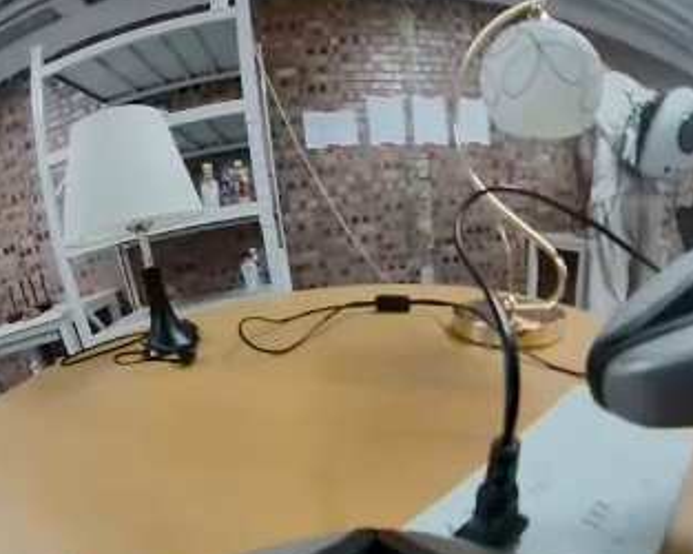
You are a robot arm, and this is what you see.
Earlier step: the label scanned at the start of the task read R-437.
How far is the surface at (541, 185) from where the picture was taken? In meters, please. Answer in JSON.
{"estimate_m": 2.04}
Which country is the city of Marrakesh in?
Marrakesh is in Morocco.
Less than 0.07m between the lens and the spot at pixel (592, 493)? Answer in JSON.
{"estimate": false}
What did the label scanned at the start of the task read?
R-437
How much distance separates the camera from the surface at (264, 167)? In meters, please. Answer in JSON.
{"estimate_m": 1.26}
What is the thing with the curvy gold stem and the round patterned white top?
A table lamp
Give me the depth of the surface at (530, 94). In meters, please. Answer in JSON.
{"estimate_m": 0.29}
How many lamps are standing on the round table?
There are two lamps on the table.
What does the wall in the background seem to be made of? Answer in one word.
Brick
